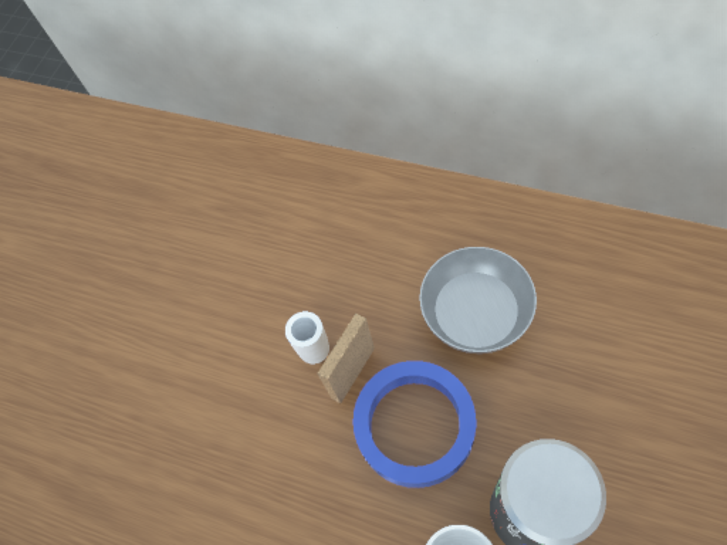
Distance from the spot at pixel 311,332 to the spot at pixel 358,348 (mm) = 63
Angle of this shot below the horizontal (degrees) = 63
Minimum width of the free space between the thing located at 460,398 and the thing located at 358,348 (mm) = 16
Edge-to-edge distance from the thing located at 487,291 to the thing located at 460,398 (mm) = 19
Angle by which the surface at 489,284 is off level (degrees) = 1
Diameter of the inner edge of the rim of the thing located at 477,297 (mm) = 98
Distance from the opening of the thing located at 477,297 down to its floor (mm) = 26
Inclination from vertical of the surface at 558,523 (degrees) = 90
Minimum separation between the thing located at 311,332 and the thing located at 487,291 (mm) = 87
